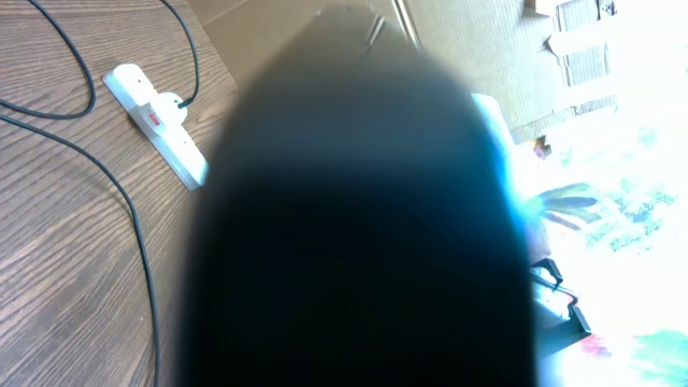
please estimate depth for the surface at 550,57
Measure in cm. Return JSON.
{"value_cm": 83.0}
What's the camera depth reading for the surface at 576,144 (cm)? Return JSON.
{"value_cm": 95.1}
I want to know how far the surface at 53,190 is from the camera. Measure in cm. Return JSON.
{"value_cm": 36.7}
